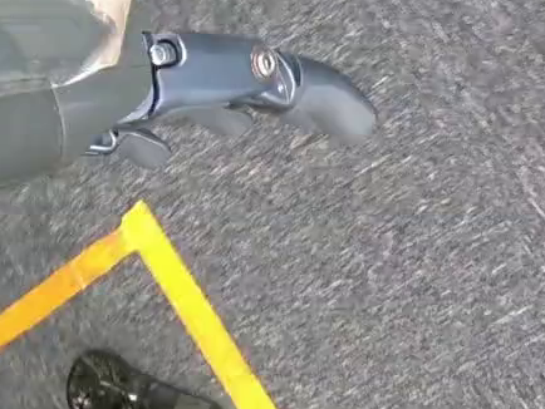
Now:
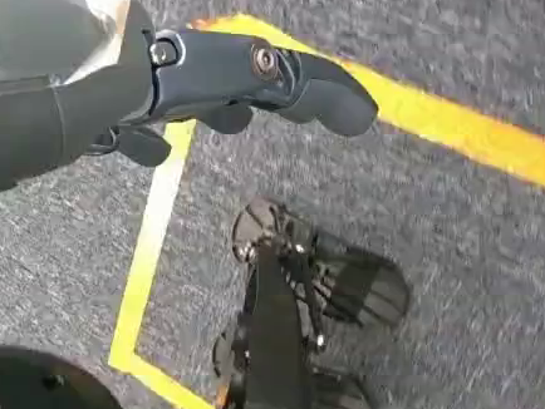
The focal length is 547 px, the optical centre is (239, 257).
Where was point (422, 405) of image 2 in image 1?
out of view
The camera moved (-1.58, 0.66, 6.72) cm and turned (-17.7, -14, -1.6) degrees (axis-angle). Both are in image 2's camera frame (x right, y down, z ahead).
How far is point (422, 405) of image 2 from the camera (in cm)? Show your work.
Same point in image 1: out of view, so can't triangulate
Depth ~ 43.7 cm
